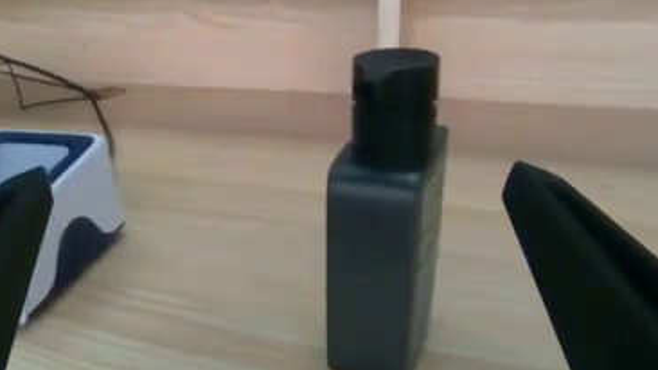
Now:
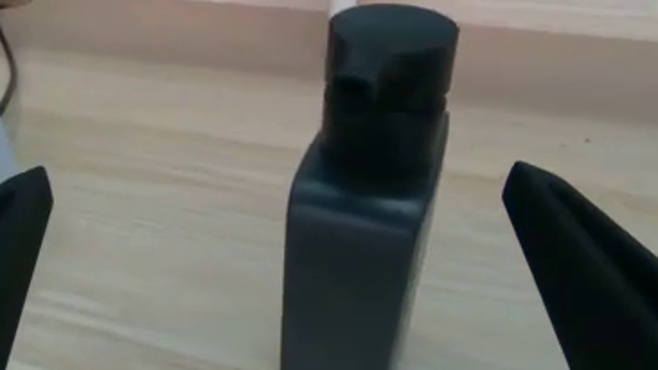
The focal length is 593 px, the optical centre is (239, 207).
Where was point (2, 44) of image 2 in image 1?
[102, 124]
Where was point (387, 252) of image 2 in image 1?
[399, 210]
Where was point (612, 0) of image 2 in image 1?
[625, 76]
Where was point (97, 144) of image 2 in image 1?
[181, 193]
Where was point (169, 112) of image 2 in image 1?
[240, 169]
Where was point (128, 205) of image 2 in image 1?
[206, 234]
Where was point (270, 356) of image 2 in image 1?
[321, 336]
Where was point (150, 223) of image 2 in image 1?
[224, 246]
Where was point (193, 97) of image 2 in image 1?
[259, 159]
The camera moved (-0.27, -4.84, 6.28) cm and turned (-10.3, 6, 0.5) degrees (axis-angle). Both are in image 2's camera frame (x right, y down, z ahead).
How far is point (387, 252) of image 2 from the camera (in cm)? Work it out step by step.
Match in image 1: (399, 210)
Lens distortion: small
With the camera's turn undone = (399, 210) rotated by (10.3, -6, -0.5) degrees = (335, 102)
Parallax in y = 102 - 252 = -150 px
Pixels from centre = 102 - 207 = -105 px
Depth = (focal length · move down - pixels from centre · move ahead) / parallax = (593 · (-4.84) - (-105) · 6.28) / (-150) = (-2870.12 - (-659.4)) / (-150) = -2210.72 / (-150) = 14.7 cm
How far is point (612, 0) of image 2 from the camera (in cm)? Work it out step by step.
Match in image 1: (625, 76)
Lens distortion: small
With the camera's turn undone = (625, 76) rotated by (10.3, -6, -0.5) degrees = (559, -33)
Parallax in x = 559 - 612 = -53 px
Pixels from centre = 559 - 239 = 320 px
Depth = (focal length · move right - pixels from centre · move ahead) / parallax = (593 · (-0.27) - 320 · 6.28) / (-53) = (-160.11 - 2009.6) / (-53) = -2169.71 / (-53) = 40.9 cm
